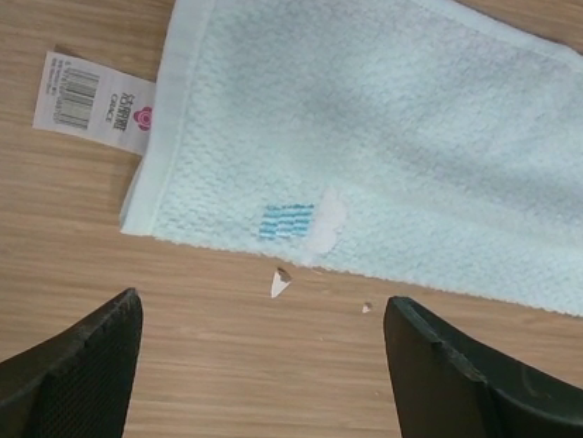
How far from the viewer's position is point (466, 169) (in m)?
0.24

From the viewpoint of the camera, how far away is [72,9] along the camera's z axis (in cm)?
19.3

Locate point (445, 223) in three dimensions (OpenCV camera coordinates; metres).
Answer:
(0.070, 0.002, 0.254)

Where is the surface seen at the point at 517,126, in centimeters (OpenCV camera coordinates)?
(9.5, -3.9, 23.5)

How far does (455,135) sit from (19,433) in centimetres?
20.2

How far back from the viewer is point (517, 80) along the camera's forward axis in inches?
8.83

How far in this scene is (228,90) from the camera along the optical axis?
0.696 ft

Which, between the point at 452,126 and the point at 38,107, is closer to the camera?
the point at 38,107

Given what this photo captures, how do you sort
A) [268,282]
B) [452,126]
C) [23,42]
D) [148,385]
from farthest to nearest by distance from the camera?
1. [148,385]
2. [268,282]
3. [452,126]
4. [23,42]

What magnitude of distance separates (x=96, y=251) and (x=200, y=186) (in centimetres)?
5.6

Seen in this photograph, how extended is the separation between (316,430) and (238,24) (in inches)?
8.79

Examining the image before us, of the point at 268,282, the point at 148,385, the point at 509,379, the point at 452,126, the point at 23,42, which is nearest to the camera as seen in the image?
the point at 509,379

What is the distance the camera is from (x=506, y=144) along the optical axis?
0.782 feet

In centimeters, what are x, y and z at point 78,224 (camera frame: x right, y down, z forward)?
(-9.0, 0.2, 23.2)

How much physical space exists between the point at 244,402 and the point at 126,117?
0.539 ft

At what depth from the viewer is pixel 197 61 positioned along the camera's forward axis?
204 millimetres

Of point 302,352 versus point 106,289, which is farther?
point 302,352

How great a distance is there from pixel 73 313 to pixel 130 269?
0.04 metres

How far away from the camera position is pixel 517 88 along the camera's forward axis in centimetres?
22.6

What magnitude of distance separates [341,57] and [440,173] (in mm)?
69

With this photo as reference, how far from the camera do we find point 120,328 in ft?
0.40

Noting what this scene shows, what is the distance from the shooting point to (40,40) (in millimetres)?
196

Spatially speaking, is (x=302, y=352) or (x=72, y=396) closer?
(x=72, y=396)
